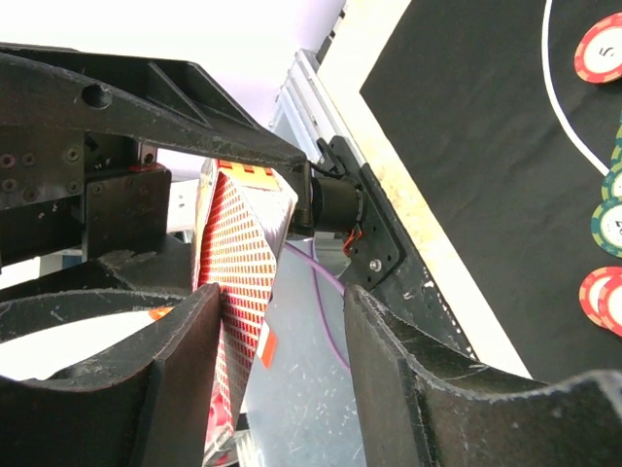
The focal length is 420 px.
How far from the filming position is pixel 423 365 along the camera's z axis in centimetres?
7.9

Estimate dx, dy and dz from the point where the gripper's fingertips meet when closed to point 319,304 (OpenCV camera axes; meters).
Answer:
(0.021, 0.067, 0.421)

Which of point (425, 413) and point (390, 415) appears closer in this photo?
point (425, 413)

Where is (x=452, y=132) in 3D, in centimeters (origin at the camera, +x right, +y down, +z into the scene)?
(13.1, -9.4, 40.2)

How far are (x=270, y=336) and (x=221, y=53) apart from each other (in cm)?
44.8

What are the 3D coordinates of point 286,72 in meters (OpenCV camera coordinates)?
(-0.041, -0.262, 0.690)

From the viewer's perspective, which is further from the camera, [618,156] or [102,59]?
[618,156]

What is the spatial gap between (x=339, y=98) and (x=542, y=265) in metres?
0.34

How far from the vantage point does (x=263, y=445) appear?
0.70 metres

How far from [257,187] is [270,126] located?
61.9 cm

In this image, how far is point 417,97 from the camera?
442 millimetres

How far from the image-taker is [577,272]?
11.92 inches

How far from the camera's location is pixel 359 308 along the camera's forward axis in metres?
0.12

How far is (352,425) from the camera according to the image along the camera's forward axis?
497 millimetres

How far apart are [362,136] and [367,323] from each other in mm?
439

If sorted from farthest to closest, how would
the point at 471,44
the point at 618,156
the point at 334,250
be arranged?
the point at 334,250 > the point at 471,44 > the point at 618,156

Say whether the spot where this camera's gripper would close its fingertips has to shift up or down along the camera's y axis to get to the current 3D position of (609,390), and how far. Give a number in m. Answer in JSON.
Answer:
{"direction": "up", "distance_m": 0.016}

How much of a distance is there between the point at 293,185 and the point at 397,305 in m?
0.17

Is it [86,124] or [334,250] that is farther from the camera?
[334,250]

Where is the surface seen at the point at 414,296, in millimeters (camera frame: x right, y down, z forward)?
(103, 63, 429)

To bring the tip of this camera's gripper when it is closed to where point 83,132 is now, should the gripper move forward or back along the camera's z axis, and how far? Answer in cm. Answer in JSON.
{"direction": "forward", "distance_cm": 2.5}

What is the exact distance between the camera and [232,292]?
0.14m

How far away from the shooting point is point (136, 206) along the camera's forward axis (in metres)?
0.21

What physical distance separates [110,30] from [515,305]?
584 mm

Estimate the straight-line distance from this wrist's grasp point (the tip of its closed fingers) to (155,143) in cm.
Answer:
7.9

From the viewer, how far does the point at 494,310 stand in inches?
14.03

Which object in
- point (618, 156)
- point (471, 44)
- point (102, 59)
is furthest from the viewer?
point (471, 44)
